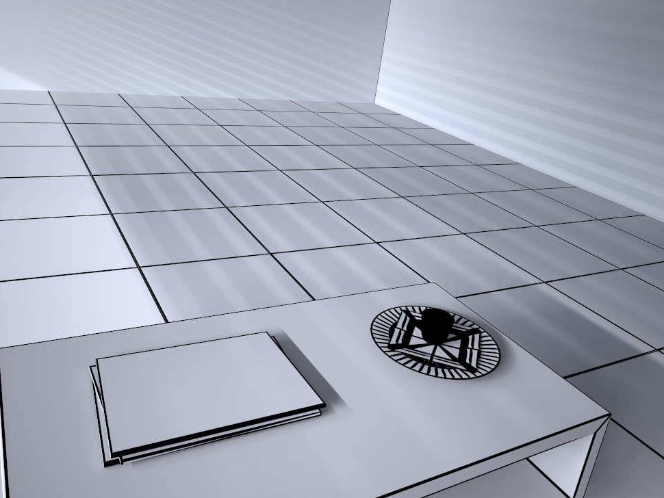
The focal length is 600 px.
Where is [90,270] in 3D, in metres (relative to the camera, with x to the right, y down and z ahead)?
(-0.98, 0.08, 2.48)

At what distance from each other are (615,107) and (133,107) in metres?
3.93

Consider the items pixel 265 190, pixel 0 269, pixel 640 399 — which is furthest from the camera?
pixel 265 190

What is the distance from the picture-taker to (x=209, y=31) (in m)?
5.78

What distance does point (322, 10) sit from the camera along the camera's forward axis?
6251 millimetres

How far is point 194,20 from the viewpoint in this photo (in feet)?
18.6

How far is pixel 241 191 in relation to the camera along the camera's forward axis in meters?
3.58

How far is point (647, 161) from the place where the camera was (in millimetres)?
4240

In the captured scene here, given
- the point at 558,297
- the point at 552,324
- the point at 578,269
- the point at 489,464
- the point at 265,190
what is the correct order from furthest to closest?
1. the point at 265,190
2. the point at 578,269
3. the point at 558,297
4. the point at 552,324
5. the point at 489,464

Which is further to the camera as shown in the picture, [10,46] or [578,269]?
[10,46]

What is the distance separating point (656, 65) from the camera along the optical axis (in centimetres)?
409

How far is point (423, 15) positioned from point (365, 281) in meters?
4.37

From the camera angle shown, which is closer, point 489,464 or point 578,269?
point 489,464

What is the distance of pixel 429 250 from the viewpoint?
10.4 ft

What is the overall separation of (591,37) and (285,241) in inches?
123

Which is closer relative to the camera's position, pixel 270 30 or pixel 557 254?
pixel 557 254

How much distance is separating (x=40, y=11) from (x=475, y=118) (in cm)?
401

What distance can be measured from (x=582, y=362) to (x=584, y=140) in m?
2.83

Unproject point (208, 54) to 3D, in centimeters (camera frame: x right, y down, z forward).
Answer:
(-124, -194, 587)

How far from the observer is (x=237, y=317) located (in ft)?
5.13

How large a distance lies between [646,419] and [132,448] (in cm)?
173

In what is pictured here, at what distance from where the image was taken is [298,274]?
2.70 metres

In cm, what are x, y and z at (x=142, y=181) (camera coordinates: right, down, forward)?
(-111, -39, 351)
